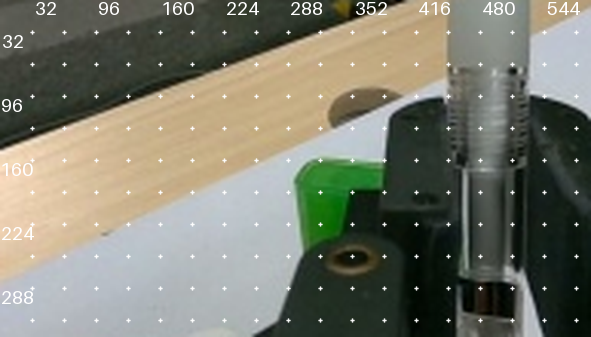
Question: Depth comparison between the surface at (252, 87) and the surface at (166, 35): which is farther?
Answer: the surface at (166, 35)

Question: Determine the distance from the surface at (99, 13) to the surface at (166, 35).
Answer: ~19 centimeters

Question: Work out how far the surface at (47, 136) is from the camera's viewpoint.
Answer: ~38 centimeters

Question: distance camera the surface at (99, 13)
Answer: ~167 centimeters

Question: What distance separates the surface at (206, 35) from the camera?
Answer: ~160 centimeters

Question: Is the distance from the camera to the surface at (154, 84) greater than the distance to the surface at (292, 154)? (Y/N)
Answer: Y

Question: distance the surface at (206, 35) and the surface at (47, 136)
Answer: ~126 centimeters

